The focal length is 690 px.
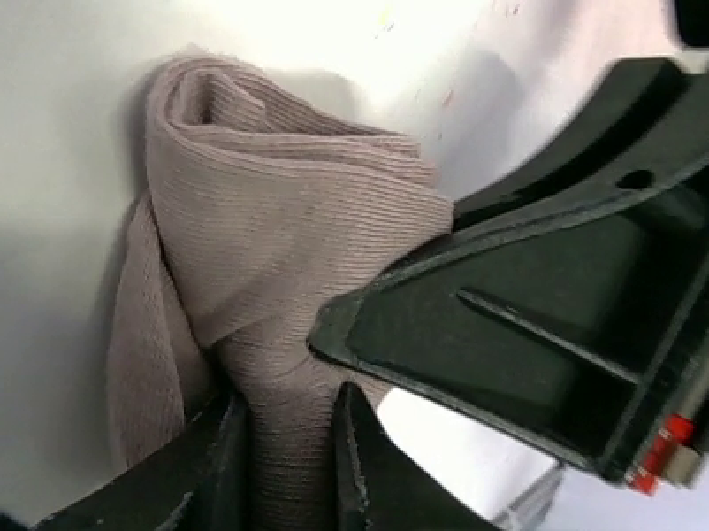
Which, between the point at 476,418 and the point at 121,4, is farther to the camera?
the point at 476,418

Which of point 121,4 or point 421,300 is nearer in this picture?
point 121,4

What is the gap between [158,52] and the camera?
114mm

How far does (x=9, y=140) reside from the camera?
0.098 metres

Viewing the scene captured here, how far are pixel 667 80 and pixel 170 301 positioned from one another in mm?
132

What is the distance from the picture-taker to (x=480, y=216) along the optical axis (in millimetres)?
157

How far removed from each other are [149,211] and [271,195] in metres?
0.022

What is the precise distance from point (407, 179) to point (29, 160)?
66mm

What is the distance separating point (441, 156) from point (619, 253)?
0.253ft

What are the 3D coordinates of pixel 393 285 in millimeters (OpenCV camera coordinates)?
(8, 4, 137)

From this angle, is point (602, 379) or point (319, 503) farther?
point (602, 379)

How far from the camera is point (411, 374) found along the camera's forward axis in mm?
142

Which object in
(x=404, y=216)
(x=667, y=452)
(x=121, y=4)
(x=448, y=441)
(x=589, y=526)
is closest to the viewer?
(x=121, y=4)

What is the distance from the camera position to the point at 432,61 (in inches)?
7.51

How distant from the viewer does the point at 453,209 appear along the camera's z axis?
0.147m

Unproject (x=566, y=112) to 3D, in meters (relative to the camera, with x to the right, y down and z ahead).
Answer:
(0.090, -0.064, 0.302)

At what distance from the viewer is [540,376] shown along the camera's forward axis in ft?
0.512

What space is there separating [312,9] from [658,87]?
0.089 metres

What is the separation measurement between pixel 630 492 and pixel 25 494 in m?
0.687

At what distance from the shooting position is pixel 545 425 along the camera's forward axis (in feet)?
0.515

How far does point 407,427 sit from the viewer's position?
28.4 centimetres

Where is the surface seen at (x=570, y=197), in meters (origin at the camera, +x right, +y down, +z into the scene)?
(0.046, -0.014, 0.150)

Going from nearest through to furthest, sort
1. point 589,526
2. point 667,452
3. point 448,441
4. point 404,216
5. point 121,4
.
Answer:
point 121,4 < point 404,216 < point 667,452 < point 448,441 < point 589,526
